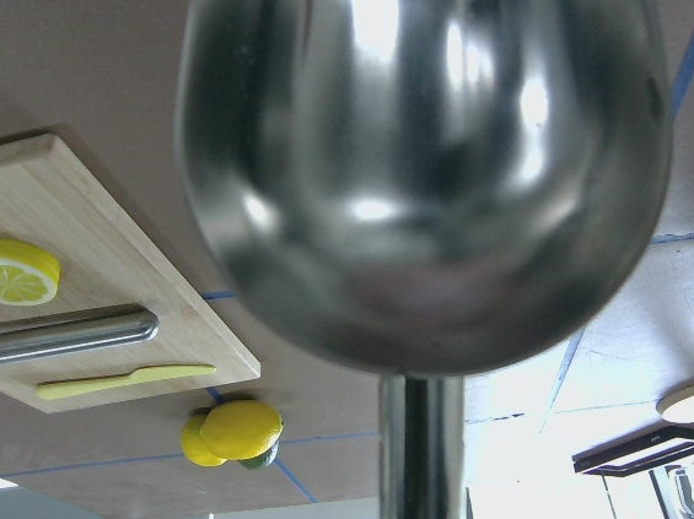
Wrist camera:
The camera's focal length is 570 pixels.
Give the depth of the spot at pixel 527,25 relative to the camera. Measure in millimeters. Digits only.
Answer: 79
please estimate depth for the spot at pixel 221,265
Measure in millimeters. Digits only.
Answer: 99
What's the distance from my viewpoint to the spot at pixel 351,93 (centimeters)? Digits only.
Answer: 7.8
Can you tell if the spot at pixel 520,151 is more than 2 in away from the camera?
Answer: yes
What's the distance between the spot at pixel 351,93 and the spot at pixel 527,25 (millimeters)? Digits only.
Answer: 27
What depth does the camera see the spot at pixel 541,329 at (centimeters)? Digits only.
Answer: 9.4
